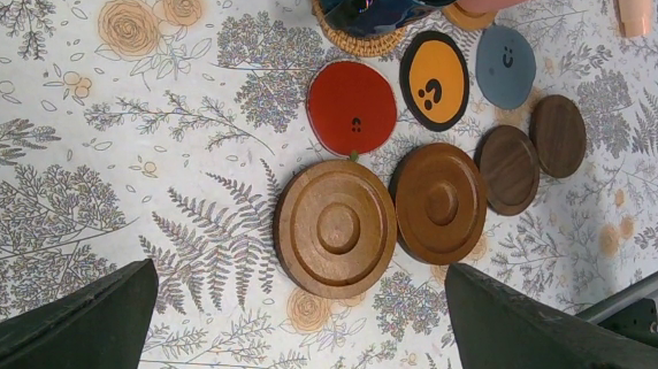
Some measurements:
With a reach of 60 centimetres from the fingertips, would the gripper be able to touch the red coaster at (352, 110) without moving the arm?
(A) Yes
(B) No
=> (A)
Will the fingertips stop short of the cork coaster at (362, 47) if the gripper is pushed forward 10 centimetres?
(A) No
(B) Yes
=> (B)
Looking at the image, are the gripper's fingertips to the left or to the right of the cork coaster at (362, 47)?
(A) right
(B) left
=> (B)
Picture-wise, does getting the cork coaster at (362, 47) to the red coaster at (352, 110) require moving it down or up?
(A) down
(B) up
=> (A)
